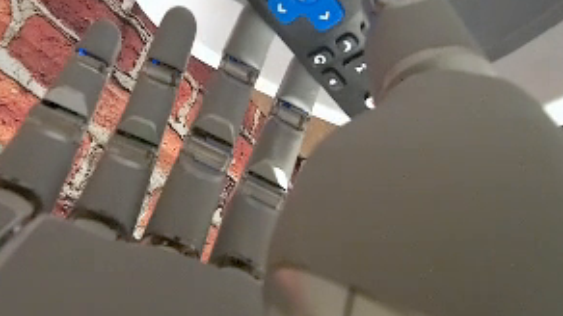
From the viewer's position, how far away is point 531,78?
0.223m

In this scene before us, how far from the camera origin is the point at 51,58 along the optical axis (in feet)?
1.402

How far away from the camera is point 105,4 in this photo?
47.6 centimetres

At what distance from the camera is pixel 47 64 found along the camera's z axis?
1.392 ft

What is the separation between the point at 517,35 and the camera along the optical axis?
23.6cm
